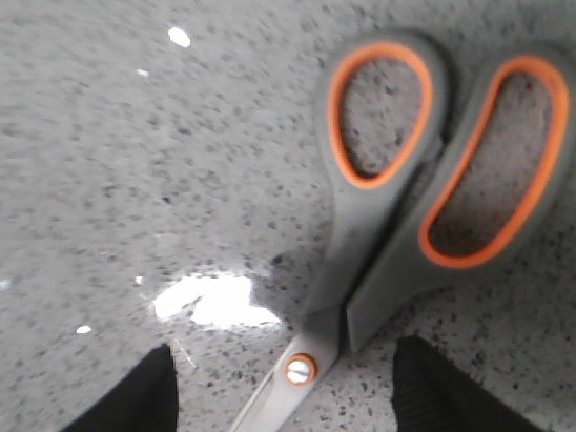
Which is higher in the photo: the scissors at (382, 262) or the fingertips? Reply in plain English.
In the photo, the scissors at (382, 262) appears higher than the fingertips.
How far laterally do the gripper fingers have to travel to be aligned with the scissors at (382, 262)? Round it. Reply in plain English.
The lateral shift required before the jaws line up with the scissors at (382, 262) is 3 cm to the right.
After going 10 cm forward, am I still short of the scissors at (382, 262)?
No
